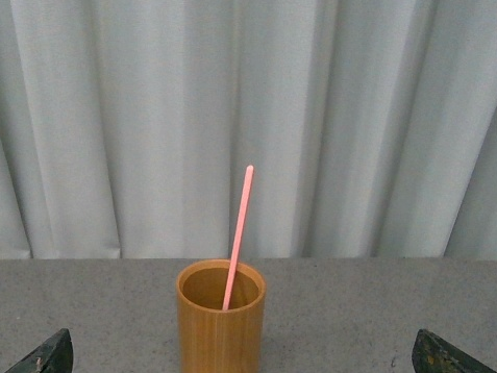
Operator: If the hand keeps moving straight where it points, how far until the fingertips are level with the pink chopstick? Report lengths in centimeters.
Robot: 30.8 cm
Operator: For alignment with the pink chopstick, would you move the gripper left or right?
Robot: right
